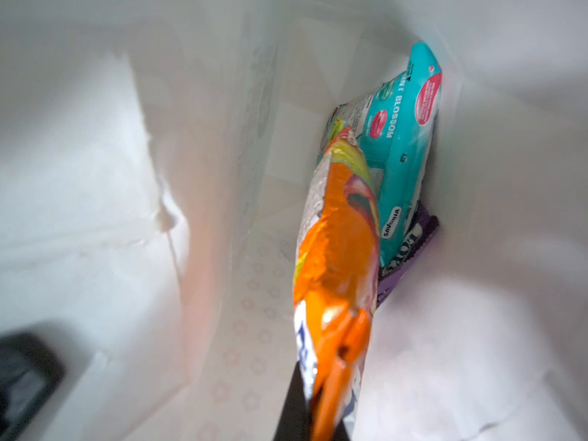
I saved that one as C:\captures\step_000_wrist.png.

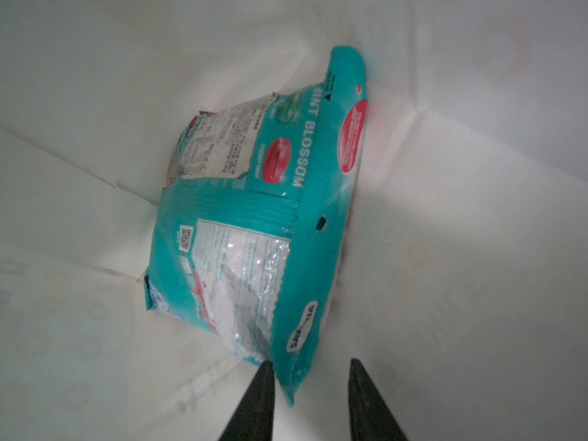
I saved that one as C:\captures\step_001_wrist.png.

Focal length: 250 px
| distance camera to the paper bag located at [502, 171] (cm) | 10 |
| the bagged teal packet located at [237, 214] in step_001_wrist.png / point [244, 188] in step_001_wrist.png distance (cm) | 1 |
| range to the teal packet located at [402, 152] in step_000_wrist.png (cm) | 16 |
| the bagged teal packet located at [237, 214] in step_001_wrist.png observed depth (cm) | 11 |
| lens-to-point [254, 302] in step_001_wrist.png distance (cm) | 11 |
